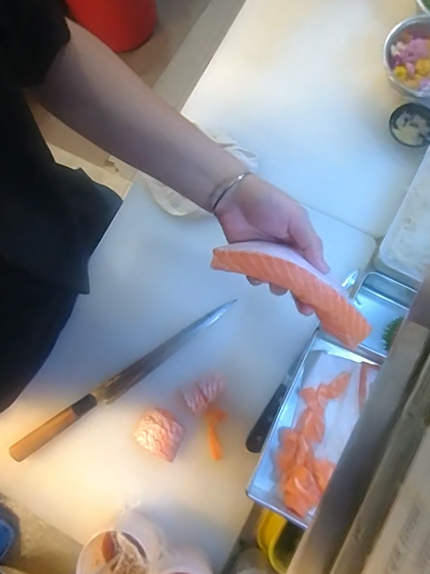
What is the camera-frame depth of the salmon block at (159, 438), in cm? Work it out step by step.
Edge pixels: (137, 423), (181, 442)
Real span across the line of sight ~ 6.9 cm
Apparent span = sqrt((181 - 137)**2 + (442 - 423)**2) = 48 px
Focal length ~ 400 px
Depth = focal length * real span / apparent span = 400 * 6.9 / 48 = 57.5 cm
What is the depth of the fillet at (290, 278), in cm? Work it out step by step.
Edge pixels: (216, 247), (367, 336)
Real span across the line of sight ~ 18.0 cm
Apparent span = sqrt((367 - 216)**2 + (336 - 247)**2) = 175 px
Depth = focal length * real span / apparent span = 400 * 18.0 / 175 = 41.1 cm
